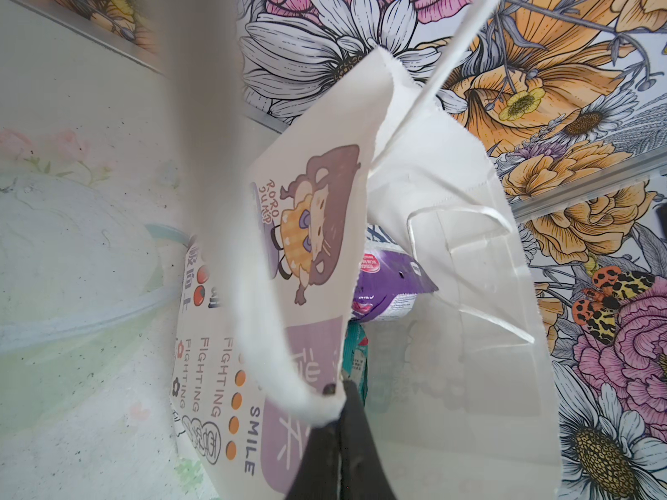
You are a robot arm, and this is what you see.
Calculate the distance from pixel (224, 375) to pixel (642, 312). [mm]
about 775 mm
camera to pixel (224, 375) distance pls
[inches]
about 6.5 in
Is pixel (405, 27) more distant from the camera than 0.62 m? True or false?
false
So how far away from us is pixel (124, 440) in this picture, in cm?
about 24.4 cm
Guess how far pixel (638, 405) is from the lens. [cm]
about 52.7 cm
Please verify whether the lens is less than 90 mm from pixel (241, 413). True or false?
false
